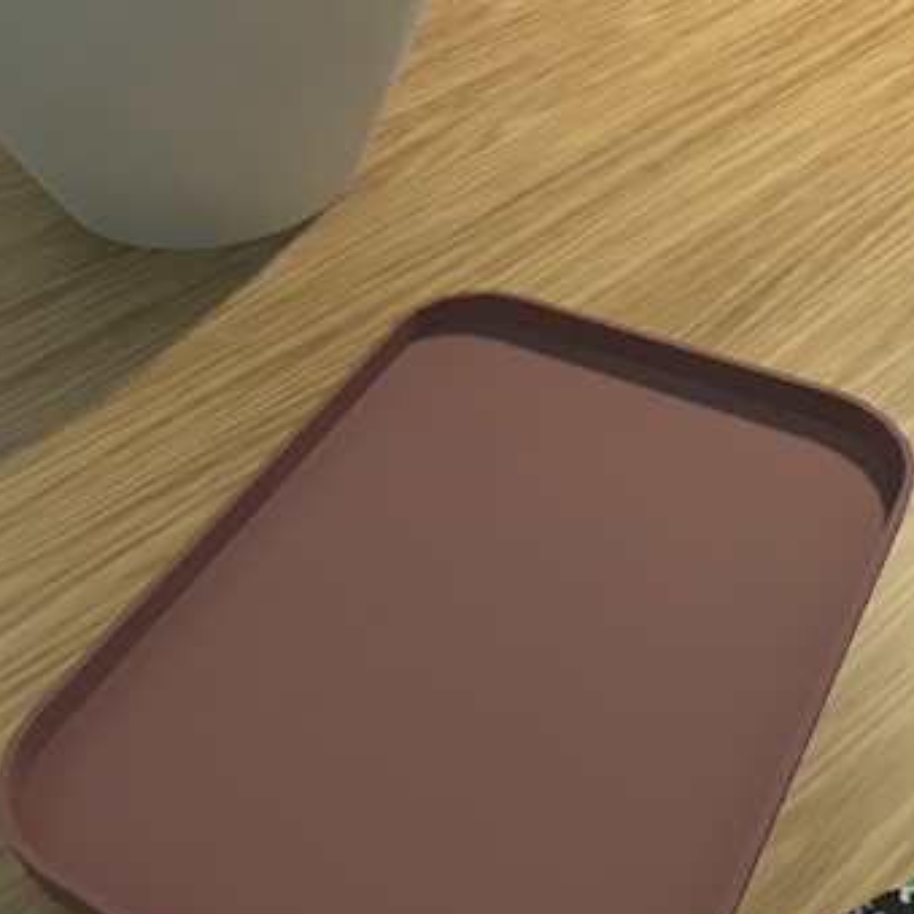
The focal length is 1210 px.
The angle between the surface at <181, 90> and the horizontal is 68 deg.
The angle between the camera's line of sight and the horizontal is 44 deg.
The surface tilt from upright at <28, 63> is 21 deg.
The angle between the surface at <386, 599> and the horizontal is 0 deg.
